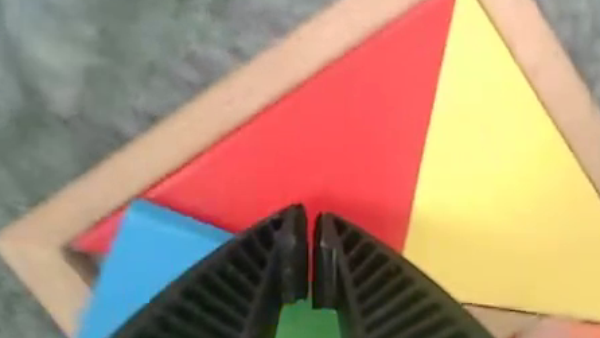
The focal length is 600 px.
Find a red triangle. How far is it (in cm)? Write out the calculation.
Pixel: (335, 147)
Opposite edges: (296, 89), (403, 243)
Apparent size = sqrt((403 - 296)^2 + (243 - 89)^2) = 188 px
Actual size ≈ 4.1 cm
Distance = focal length * actual size / apparent size = 600 * 4.1 / 188 = 13.1 cm
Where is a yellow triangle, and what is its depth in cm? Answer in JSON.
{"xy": [511, 228], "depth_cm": 13.6}
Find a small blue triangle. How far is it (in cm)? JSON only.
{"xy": [159, 241], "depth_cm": 12.2}
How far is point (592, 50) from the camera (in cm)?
14.1
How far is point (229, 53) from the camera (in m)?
0.13
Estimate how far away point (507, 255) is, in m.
0.14
